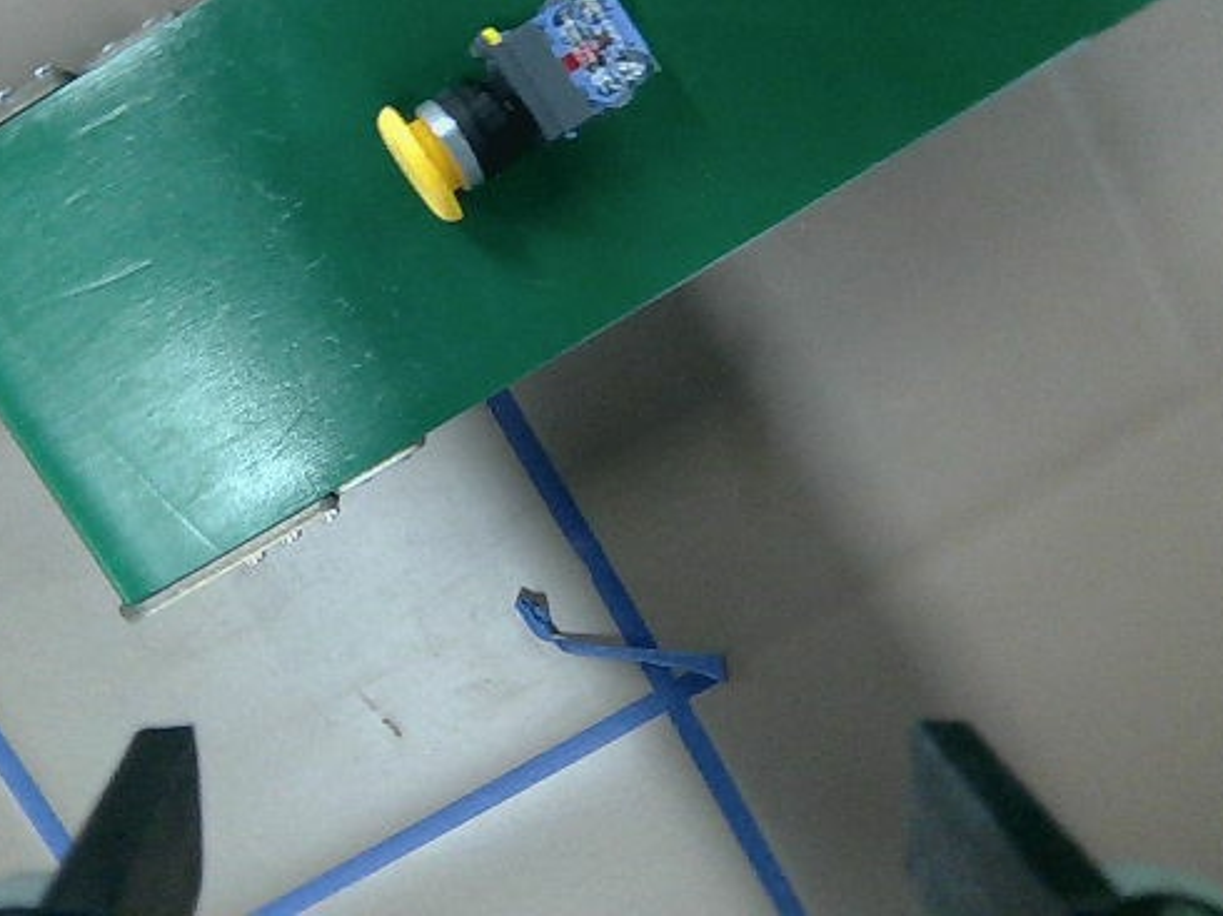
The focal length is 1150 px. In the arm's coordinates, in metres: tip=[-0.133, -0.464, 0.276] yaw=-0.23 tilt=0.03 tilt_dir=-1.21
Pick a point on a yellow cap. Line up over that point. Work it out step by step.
Yellow cap: at (430, 168)
Going straight down, the gripper lands at: (488, 375)
Gap right in the image ≈ -0.019 m
Gap up in the image ≈ 0.079 m
Image right, in the arm's axes = (cos(yaw), sin(yaw)) = (cos(-0.23), sin(-0.23)) = (0.974, -0.228)
Image up, in the arm's axes = (-sin(yaw), cos(yaw)) = (0.228, 0.974)
Move = gap right * image right + gap up * image up = -0.019 * (0.974, -0.228) + 0.079 * (0.228, 0.974) = (0.000, 0.081) m
Target = tip + move = (-0.133, -0.464) + (0.000, 0.081) = (-0.133, -0.383) m
Length of the move = sqrt(0.000^2 + 0.081^2) = 0.081 m
Lined up before the move (within 0.02 m)? 0.081 >= 0.02, so no
